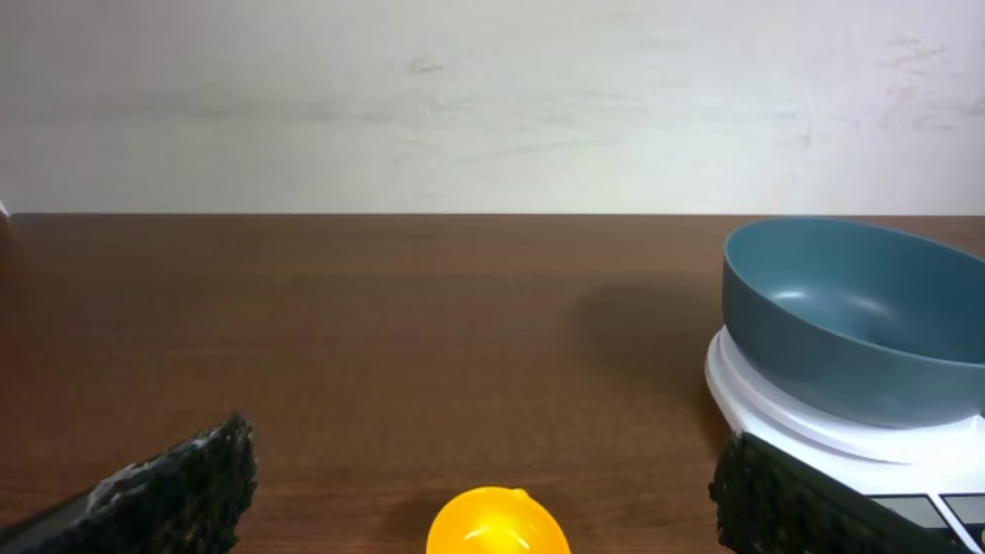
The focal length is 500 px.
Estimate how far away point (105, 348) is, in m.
0.384
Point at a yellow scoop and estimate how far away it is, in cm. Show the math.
Pixel: (494, 522)
Edges: (434, 520), (554, 520)
Apparent span = 554 − 434 = 120 px
Physical span ≈ 5.6 cm
Distance from the camera = focal length × physical span ÷ apparent span = 500 × 5.6 ÷ 120 = 23.3 cm
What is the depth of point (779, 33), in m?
0.537
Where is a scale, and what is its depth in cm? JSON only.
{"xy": [914, 468], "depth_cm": 27.2}
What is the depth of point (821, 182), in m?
0.624
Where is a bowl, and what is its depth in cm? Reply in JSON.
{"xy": [853, 299], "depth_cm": 36.4}
